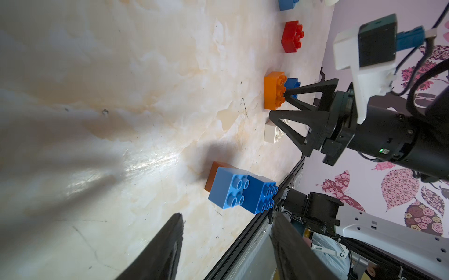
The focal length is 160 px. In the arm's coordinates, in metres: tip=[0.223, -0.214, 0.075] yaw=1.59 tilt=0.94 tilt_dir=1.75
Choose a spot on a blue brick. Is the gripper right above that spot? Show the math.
Blue brick: pixel (231, 182)
Going straight down, the gripper lands at: (167, 184)
Offset right in the image ~ 0.039 m
Offset up in the image ~ -0.005 m
Image right, in the arm's axes = (cos(yaw), sin(yaw)) = (cos(1.59), sin(1.59)) = (-0.019, 1.000)
Image up, in the arm's axes = (-sin(yaw), cos(yaw)) = (-1.000, -0.019)
Move = offset right * image right + offset up * image up = 0.039 * (-0.019, 1.000) + (-0.005) * (-1.000, -0.019) = (0.004, 0.039) m
Target = tip + move = (0.223, -0.214) + (0.004, 0.039) = (0.227, -0.175) m
Distance to move = sqrt(0.004**2 + 0.039**2) = 0.039 m
Lined up (within 0.02 m)? 0.039 >= 0.02, so no
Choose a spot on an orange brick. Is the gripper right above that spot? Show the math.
Orange brick: pixel (275, 80)
Going straight down, the gripper lands at: (167, 184)
Offset right in the image ~ 0.173 m
Offset up in the image ~ 0.072 m
Image right, in the arm's axes = (cos(yaw), sin(yaw)) = (cos(1.59), sin(1.59)) = (-0.019, 1.000)
Image up, in the arm's axes = (-sin(yaw), cos(yaw)) = (-1.000, -0.019)
Move = offset right * image right + offset up * image up = 0.173 * (-0.019, 1.000) + 0.072 * (-1.000, -0.019) = (-0.075, 0.172) m
Target = tip + move = (0.223, -0.214) + (-0.075, 0.172) = (0.148, -0.042) m
Distance to move = sqrt((-0.075)**2 + 0.172**2) = 0.188 m
Lined up (within 0.02 m)? 0.188 >= 0.02, so no
